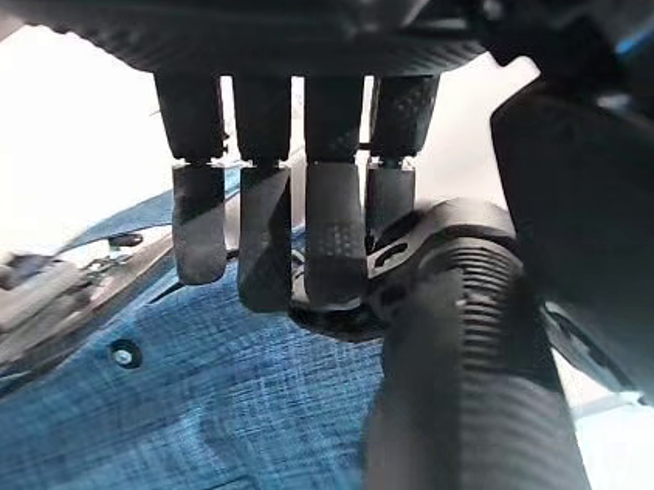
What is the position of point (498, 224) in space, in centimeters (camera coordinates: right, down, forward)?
(3.4, -0.4, 9.6)

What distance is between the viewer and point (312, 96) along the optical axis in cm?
10.7

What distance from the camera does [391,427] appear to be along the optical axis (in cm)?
6.2

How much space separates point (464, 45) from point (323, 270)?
59mm

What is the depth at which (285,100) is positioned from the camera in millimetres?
110

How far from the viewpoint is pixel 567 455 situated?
0.06m

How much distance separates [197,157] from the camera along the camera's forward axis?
12.3 centimetres

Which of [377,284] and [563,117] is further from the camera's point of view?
[377,284]

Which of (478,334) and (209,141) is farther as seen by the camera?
(209,141)

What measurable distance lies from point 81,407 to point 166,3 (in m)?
0.25

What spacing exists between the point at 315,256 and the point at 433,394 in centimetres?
5.6

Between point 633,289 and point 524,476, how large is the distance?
31 mm

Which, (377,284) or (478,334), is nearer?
(478,334)

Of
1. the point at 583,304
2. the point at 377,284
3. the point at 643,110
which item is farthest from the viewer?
the point at 377,284

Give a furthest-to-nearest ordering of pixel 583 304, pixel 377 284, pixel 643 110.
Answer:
pixel 377 284, pixel 583 304, pixel 643 110

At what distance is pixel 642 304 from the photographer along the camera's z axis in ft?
0.22

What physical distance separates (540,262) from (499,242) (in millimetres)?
16

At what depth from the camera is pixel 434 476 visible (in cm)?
5.3

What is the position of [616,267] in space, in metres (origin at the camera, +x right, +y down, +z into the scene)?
(0.039, 0.003, 0.066)

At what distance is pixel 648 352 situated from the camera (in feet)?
0.23

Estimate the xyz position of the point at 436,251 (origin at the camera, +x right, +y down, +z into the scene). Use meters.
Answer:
(0.022, 0.001, 0.095)

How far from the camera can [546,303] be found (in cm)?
8.1

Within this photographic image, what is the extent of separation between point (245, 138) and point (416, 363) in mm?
74
